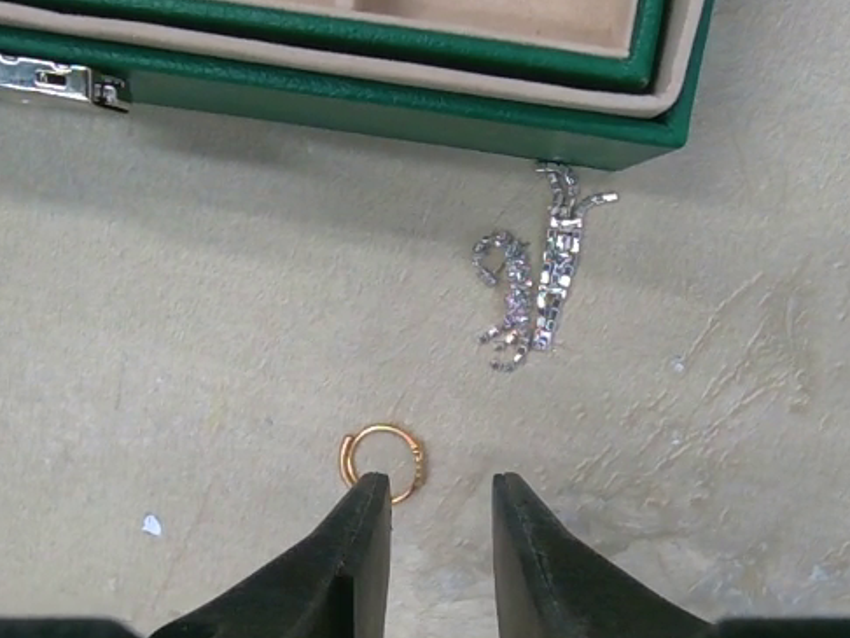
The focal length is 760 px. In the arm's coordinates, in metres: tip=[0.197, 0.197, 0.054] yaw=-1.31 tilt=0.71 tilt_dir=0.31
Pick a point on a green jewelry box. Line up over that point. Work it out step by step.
Green jewelry box: at (102, 62)
Where the gripper would land: (448, 436)
Error right in the image ≈ -0.054 m
Error up in the image ≈ 0.076 m
Image right, in the arm's axes = (cos(yaw), sin(yaw)) = (cos(-1.31), sin(-1.31)) = (0.258, -0.966)
Image up, in the arm's axes = (-sin(yaw), cos(yaw)) = (0.966, 0.258)
Move = error right × image right + error up × image up = -0.054 × (0.258, -0.966) + 0.076 × (0.966, 0.258) = (0.059, 0.072) m
Goal = tip + move = (0.197, 0.197) + (0.059, 0.072) = (0.256, 0.269) m
Distance to move = √(0.059² + 0.072²) = 0.093 m
Lined up to begin with (within 0.02 m)? 0.093 ≥ 0.02, so no
